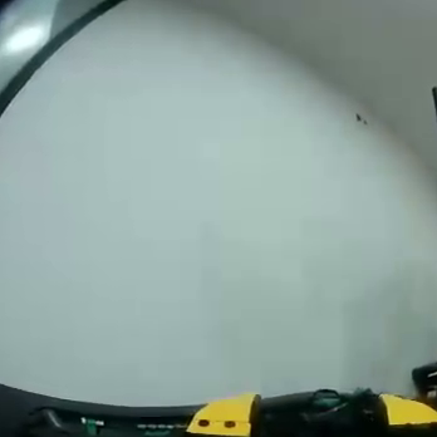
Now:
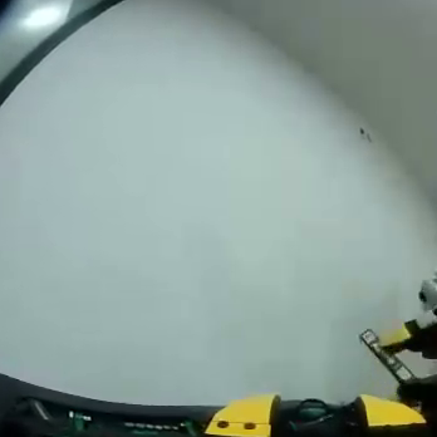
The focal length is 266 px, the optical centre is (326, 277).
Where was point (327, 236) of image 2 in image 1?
[331, 225]
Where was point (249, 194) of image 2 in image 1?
[249, 189]
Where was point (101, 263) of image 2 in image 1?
[106, 269]
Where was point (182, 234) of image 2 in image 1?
[185, 234]
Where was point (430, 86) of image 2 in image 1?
[423, 68]
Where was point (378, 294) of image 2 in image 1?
[387, 280]
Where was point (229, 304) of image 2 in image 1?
[237, 300]
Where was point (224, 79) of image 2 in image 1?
[215, 78]
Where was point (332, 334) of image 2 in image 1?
[343, 323]
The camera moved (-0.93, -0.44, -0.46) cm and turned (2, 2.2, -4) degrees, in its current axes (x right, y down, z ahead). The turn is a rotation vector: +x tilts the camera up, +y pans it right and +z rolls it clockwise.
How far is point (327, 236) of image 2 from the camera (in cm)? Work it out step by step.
In image 1: (331, 225)
Lens distortion: small
Corrected for the turn = (331, 225) rotated by (-2, -2.2, 4) degrees = (324, 235)
Disparity in x = 324 - 327 = -3 px, too small to triangulate
Depth by eye ≈ 106.4 cm
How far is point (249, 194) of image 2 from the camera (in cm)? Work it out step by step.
In image 1: (249, 189)
Lens distortion: too large to triangulate
Depth by eye ≈ 80.5 cm
